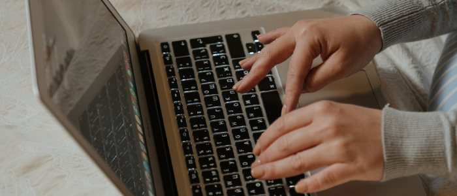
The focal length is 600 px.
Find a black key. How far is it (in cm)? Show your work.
Location: (271, 105)
Opposite edges: (270, 91), (272, 123)
Size in pixels = sqrt((272 - 270)^2 + (123 - 91)^2) = 32 px
True size ≈ 4.4 cm
Depth = focal length * true size / size in pixels = 600 * 4.4 / 32 = 82.5 cm
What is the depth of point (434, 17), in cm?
83.9
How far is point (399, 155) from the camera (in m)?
0.69
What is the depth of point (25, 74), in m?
0.92
